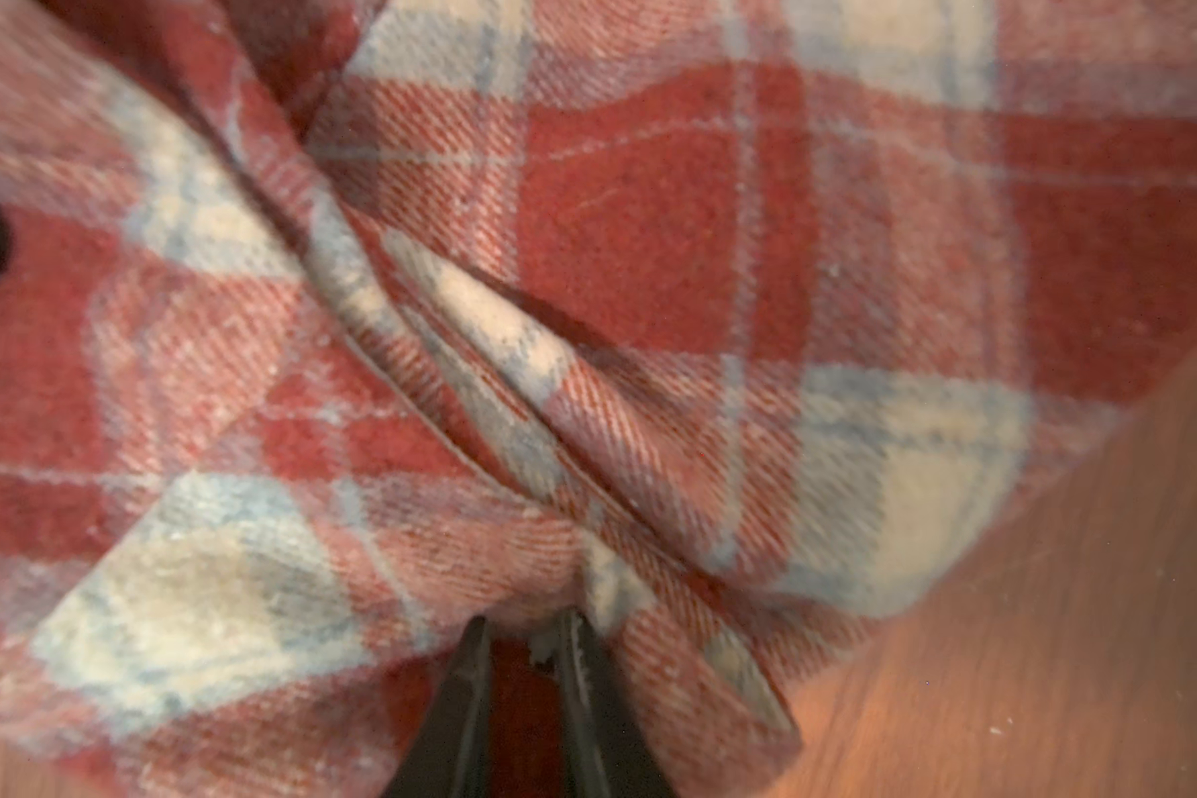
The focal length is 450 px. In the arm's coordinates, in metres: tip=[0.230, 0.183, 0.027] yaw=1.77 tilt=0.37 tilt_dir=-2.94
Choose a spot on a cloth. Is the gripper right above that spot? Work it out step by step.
Cloth: pixel (641, 307)
Going straight down, the gripper lands at: (542, 649)
Offset right in the image: about 0.020 m
Offset up in the image: about 0.066 m
Image right, in the arm's axes = (cos(yaw), sin(yaw)) = (cos(1.77), sin(1.77)) = (-0.198, 0.980)
Image up, in the arm's axes = (-sin(yaw), cos(yaw)) = (-0.980, -0.198)
Move = offset right * image right + offset up * image up = 0.020 * (-0.198, 0.980) + 0.066 * (-0.980, -0.198) = (-0.069, 0.007) m
New position = tip + move = (0.230, 0.183) + (-0.069, 0.007) = (0.161, 0.190) m
Length of the move = sqrt((-0.069)^2 + 0.007^2) = 0.069 m
Lined up (within 0.02 m)? 0.069 >= 0.02, so no
